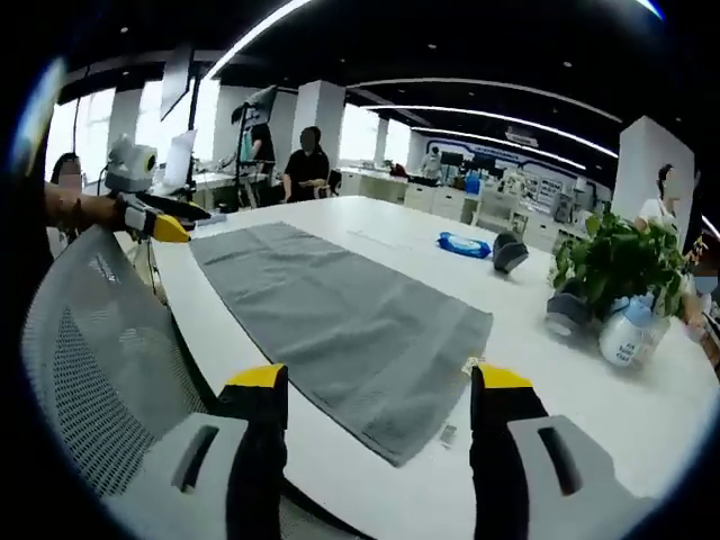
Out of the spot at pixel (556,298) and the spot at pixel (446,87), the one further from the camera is the spot at pixel (446,87).
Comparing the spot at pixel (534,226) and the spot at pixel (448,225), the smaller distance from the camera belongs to the spot at pixel (448,225).
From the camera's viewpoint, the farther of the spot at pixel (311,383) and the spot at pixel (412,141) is the spot at pixel (412,141).
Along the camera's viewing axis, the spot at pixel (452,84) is 3.40 m out.
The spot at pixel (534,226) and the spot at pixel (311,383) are 2.79 m apart.
